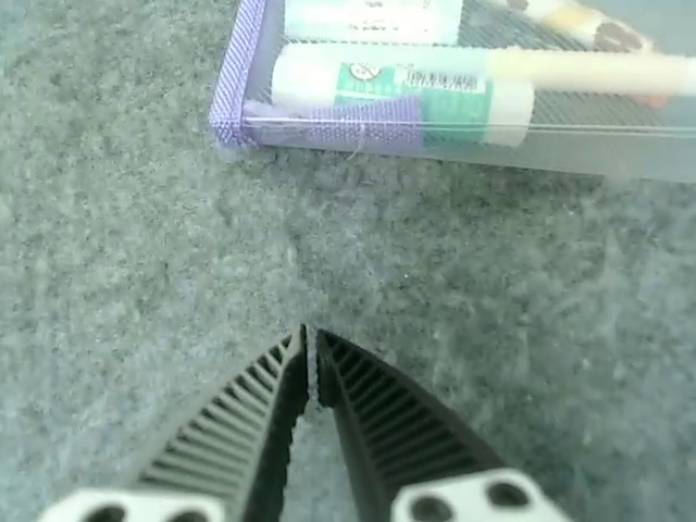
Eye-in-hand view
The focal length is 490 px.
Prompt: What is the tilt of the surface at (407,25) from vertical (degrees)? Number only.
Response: 84

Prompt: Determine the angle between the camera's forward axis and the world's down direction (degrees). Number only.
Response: 16

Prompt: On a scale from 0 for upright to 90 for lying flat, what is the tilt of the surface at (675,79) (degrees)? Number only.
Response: 68

